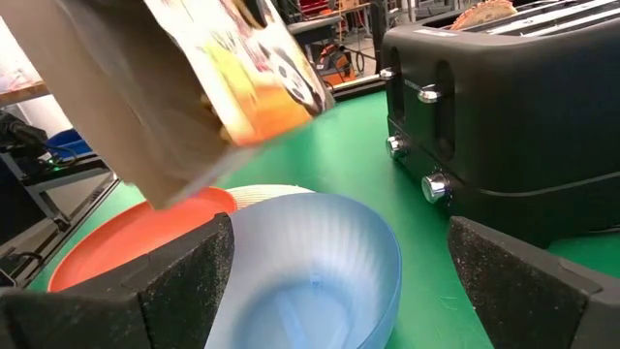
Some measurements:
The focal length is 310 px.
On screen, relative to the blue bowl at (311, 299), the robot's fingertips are higher.
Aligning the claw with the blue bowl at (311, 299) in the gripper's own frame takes 0.9 centimetres to the left and 12.7 centimetres down.
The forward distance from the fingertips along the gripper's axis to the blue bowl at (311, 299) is 10.7 centimetres.
